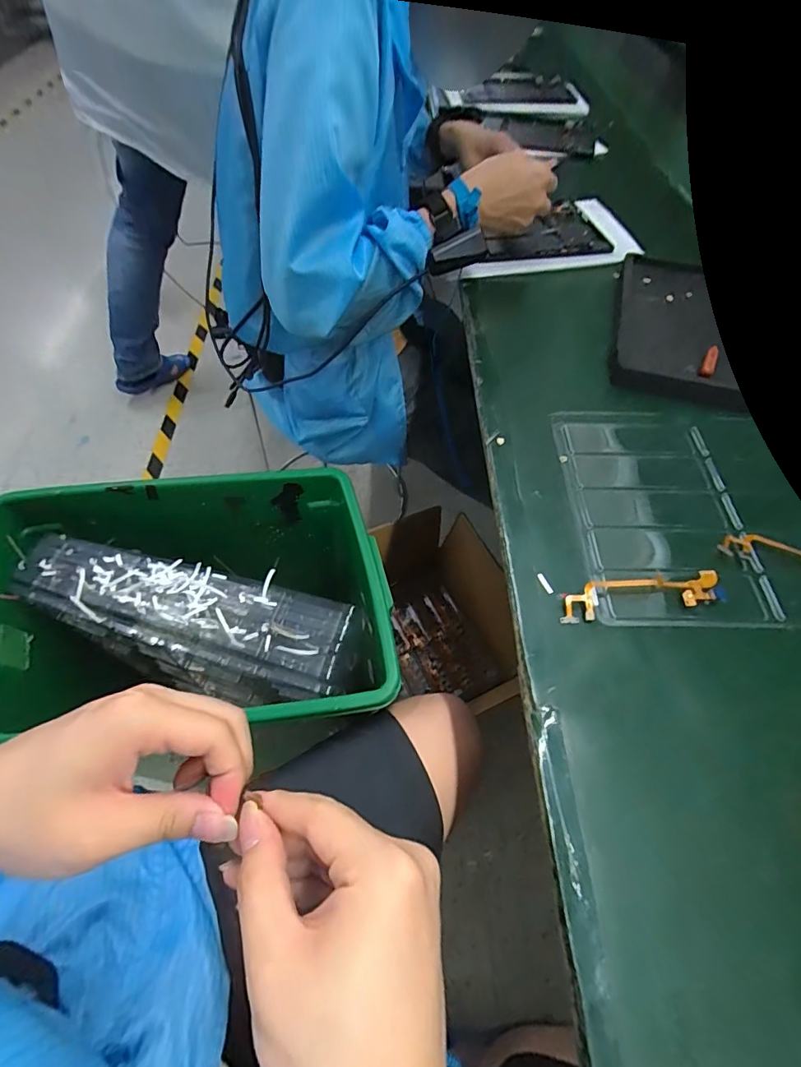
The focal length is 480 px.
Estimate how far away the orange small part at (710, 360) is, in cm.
52.3
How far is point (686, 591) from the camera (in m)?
0.36
